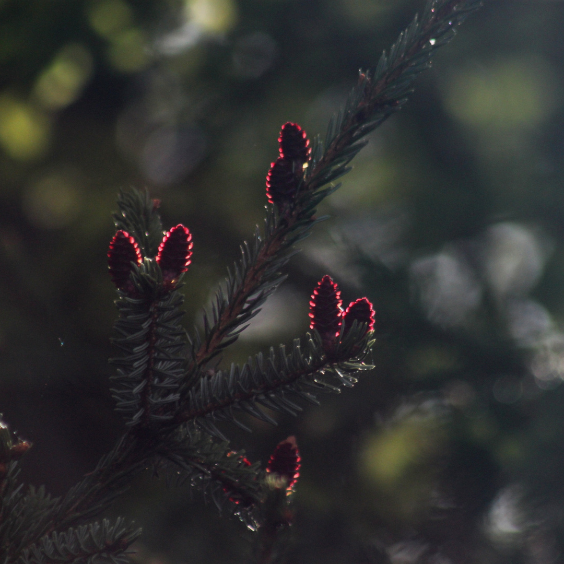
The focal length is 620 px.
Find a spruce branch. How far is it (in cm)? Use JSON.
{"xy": [277, 379], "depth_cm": 18.6}
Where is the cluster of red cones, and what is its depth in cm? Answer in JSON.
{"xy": [288, 165], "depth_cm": 18.1}
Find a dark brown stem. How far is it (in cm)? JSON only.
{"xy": [251, 392], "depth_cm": 18.7}
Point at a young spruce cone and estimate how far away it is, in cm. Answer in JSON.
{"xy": [326, 309], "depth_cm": 17.6}
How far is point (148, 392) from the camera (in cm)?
17.9
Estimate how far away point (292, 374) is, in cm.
18.5
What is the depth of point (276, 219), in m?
0.19
